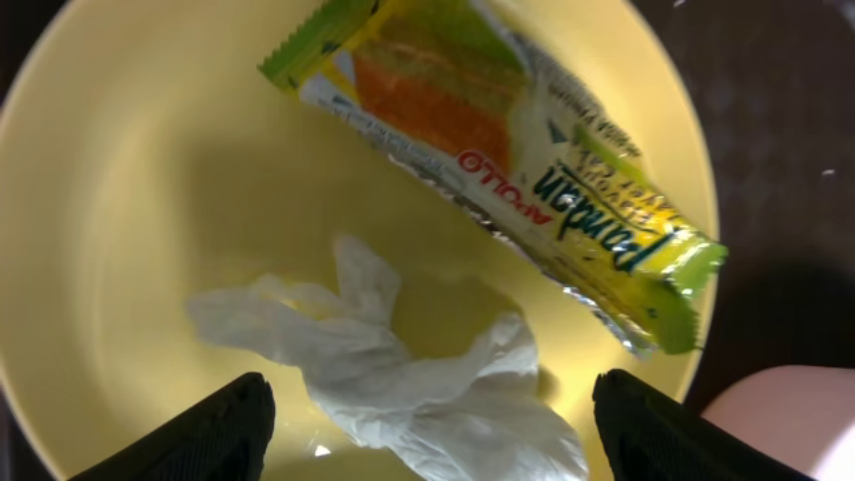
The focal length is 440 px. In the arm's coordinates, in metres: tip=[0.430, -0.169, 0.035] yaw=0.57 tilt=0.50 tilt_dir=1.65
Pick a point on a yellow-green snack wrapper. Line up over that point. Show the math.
Yellow-green snack wrapper: pixel (456, 94)
Where the gripper would land: (413, 375)
Offset right in the picture ≈ 0.014 m
Offset up in the picture ≈ 0.073 m
Picture right, in the arm's axes = (cos(yaw), sin(yaw)) = (cos(0.57), sin(0.57)) = (0.842, 0.540)
Picture up, in the arm's axes = (-sin(yaw), cos(yaw)) = (-0.540, 0.842)
Move = offset right × picture right + offset up × picture up = 0.014 × (0.842, 0.540) + 0.073 × (-0.540, 0.842) = (-0.028, 0.069) m
Goal = tip + move = (0.430, -0.169) + (-0.028, 0.069) = (0.402, -0.100) m
Distance to move = √((-0.028)² + 0.069²) = 0.074 m
Already lined up (within 0.02 m)? 0.074 ≥ 0.02, so no
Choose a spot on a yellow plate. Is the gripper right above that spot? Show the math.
Yellow plate: pixel (185, 182)
Where the gripper would land: (413, 375)
Offset right in the picture ≈ -0.058 m
Offset up in the picture ≈ 0.048 m
Picture right, in the arm's axes = (cos(yaw), sin(yaw)) = (cos(0.57), sin(0.57)) = (0.842, 0.540)
Picture up, in the arm's axes = (-sin(yaw), cos(yaw)) = (-0.540, 0.842)
Move = offset right × picture right + offset up × picture up = -0.058 × (0.842, 0.540) + 0.048 × (-0.540, 0.842) = (-0.075, 0.009) m
Goal = tip + move = (0.430, -0.169) + (-0.075, 0.009) = (0.355, -0.160) m
Distance to move = √((-0.075)² + 0.009²) = 0.076 m
Lined up (within 0.02 m)? 0.076 ≥ 0.02, so no
